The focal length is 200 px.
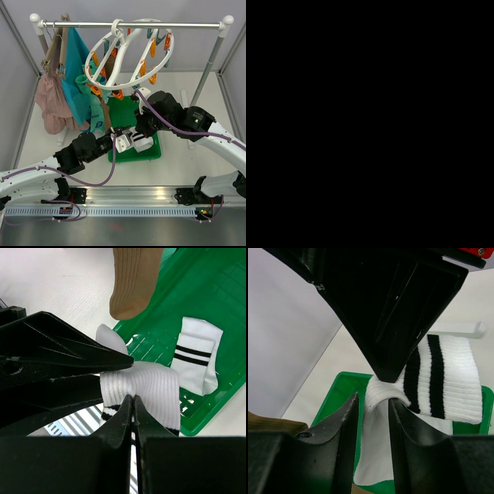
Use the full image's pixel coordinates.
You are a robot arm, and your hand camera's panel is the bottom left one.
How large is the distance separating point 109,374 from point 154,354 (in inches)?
11.47

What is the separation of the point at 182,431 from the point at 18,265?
53.8 cm

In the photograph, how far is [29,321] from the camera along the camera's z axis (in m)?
0.138

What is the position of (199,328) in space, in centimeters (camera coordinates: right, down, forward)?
(15.4, -8.5, 39.3)

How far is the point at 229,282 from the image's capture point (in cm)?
39.2

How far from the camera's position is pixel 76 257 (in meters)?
0.468

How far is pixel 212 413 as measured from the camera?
34.6 centimetres

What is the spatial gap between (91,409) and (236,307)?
1.243 ft

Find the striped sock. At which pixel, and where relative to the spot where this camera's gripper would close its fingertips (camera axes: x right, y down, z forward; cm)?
(143, 383), offset (0.9, -1.2, 0.3)

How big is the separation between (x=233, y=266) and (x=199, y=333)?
0.505 ft

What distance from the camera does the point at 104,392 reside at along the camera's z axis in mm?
148

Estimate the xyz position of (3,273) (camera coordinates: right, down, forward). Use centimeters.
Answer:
(-29.6, -24.2, 51.1)

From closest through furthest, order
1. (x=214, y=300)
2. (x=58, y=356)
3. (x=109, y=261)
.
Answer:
(x=58, y=356)
(x=214, y=300)
(x=109, y=261)

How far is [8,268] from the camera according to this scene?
508 mm

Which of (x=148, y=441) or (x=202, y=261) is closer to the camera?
(x=148, y=441)

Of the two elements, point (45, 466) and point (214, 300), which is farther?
point (214, 300)

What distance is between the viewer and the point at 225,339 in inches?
15.55

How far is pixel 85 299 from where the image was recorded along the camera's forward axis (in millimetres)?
464
